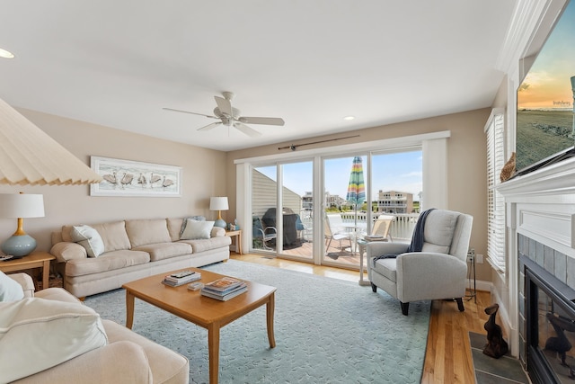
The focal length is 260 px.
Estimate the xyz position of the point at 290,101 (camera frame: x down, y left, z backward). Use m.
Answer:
(-1.08, -0.04, -3.07)

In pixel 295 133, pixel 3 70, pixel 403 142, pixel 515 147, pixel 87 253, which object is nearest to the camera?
pixel 515 147

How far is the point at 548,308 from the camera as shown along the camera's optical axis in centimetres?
145

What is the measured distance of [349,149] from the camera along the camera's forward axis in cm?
438

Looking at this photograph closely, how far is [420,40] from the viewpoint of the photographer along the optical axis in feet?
6.35

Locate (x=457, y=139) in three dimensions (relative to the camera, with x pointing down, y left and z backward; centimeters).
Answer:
(-70, -228, -347)

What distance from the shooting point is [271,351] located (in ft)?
6.57

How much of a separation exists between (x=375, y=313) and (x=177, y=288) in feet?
6.34

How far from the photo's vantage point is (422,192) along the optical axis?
369 cm

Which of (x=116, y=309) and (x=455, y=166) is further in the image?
(x=455, y=166)

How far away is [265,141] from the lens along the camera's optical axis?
5.15m

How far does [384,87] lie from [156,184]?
162 inches

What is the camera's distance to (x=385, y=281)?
2840 millimetres

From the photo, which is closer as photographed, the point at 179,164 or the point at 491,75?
the point at 491,75

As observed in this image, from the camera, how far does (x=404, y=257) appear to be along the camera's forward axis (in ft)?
8.46

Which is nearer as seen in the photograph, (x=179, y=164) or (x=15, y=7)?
(x=15, y=7)

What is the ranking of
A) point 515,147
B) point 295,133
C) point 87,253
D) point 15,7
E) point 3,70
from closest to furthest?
1. point 15,7
2. point 515,147
3. point 3,70
4. point 87,253
5. point 295,133

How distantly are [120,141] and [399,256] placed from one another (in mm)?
4486

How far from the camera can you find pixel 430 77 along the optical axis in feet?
8.28

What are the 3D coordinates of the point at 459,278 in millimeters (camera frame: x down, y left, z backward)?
(869, -1734, -2609)

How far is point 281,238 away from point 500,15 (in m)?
4.51

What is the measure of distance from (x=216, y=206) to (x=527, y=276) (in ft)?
15.7

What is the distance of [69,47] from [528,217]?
350 cm
